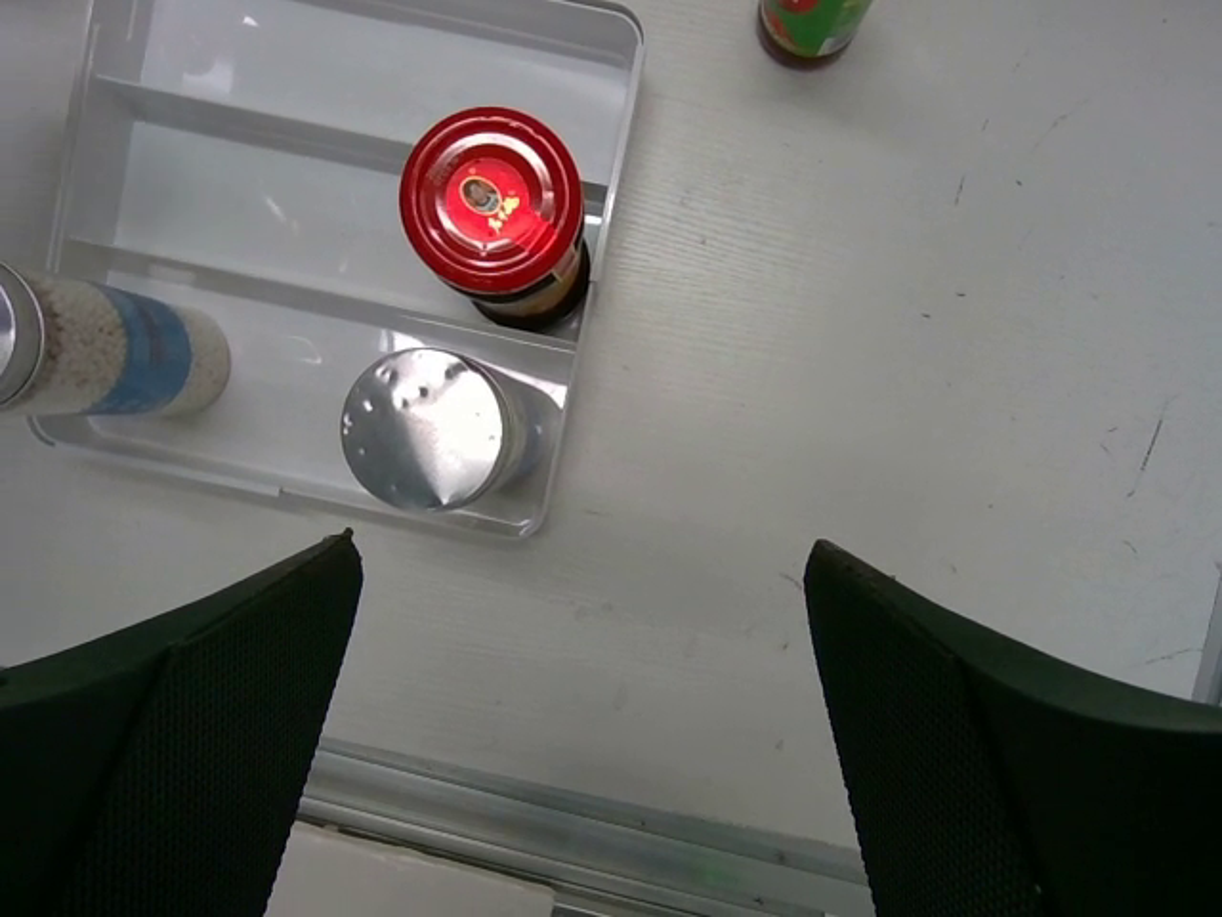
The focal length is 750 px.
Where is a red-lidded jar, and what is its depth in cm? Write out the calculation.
Location: (489, 191)
Edges: (406, 229), (582, 211)
Size in pixels = sqrt((582 - 406)^2 + (229 - 211)^2) = 177 px
Actual size ≈ 6.4 cm
Depth = focal length * actual size / size in pixels = 750 * 6.4 / 177 = 27.1 cm
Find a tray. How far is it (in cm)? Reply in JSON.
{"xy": [243, 132], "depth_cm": 39.9}
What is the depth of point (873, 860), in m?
0.111
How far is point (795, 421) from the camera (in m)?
0.409
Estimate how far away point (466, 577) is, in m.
0.416
